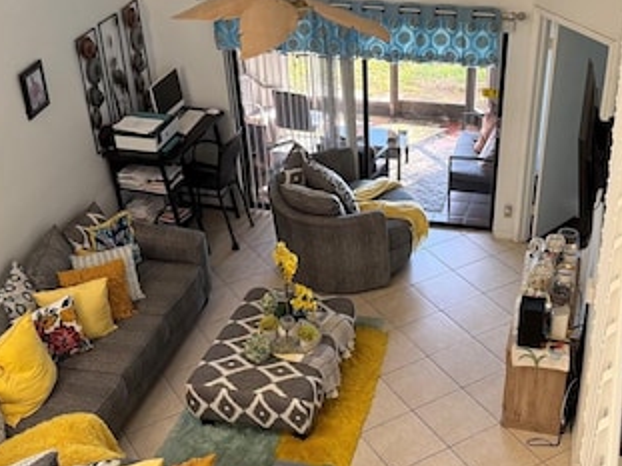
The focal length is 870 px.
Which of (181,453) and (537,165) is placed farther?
(537,165)

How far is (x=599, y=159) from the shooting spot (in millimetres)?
5726

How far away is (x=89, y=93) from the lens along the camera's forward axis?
7.05 m

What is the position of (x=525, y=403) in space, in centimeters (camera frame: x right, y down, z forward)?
(137, 109, 544)

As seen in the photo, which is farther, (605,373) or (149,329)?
(149,329)

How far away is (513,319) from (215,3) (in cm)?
312

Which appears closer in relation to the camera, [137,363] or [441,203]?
[137,363]

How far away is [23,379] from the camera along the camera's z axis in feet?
17.3

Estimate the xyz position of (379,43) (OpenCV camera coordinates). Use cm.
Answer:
(57, -155, 727)

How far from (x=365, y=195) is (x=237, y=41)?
168 centimetres

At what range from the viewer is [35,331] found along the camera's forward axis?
18.0 feet

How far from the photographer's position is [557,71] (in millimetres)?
6949

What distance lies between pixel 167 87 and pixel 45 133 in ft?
5.11

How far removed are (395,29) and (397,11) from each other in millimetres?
141

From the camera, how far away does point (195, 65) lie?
804 cm

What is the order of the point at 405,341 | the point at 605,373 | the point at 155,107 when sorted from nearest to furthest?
1. the point at 605,373
2. the point at 405,341
3. the point at 155,107

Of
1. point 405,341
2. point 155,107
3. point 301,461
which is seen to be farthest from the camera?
point 155,107

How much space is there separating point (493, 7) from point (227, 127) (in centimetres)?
266

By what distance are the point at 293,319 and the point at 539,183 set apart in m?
2.76

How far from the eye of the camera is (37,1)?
6317 millimetres

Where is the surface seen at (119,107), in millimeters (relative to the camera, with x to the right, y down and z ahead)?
(-1579, -1034, 7526)

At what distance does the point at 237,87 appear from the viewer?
8.06m

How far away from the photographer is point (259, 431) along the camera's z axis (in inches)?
221
